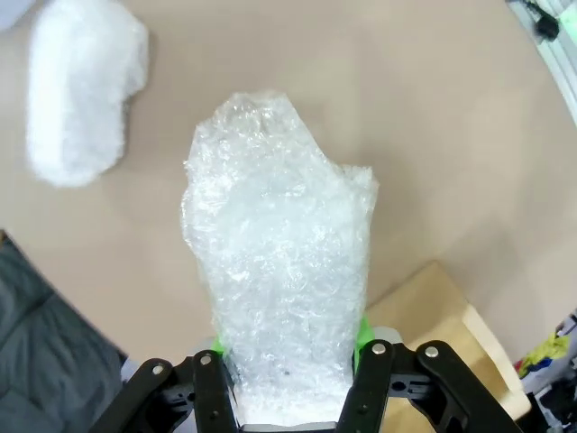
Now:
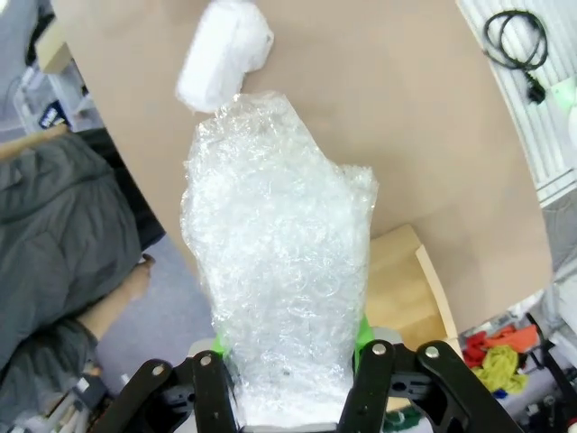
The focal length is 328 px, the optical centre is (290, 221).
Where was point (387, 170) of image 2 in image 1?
[386, 193]
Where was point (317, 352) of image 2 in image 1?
moved
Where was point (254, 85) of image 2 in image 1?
[145, 115]
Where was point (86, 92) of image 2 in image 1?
hidden
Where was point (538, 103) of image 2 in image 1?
[552, 39]
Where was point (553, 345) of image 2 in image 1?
out of view
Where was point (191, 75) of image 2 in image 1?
[36, 136]
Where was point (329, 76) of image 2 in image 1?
[255, 65]
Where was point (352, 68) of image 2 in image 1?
[290, 41]
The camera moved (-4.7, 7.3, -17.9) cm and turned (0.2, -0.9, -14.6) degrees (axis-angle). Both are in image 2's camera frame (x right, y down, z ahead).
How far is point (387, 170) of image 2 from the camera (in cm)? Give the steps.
In image 1: (386, 193)
Lens distortion: small
Without the rotation = (386, 193) rotated by (-0.2, 0.9, 14.6) degrees = (395, 220)
Parallax in y = 220 - 170 = 50 px
Pixels from centre = 220 - 221 = -1 px
Depth = (focal length * move down - pixels from centre * move ahead) / parallax = (328 * 7.3 - (-1) * (-17.9)) / 50 = (2394.4 - 17.9) / 50 = 2376.5 / 50 = 47.5 cm
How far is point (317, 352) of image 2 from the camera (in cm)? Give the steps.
In image 1: it moved, so can't triangulate
Depth by eye ≈ 10.9 cm
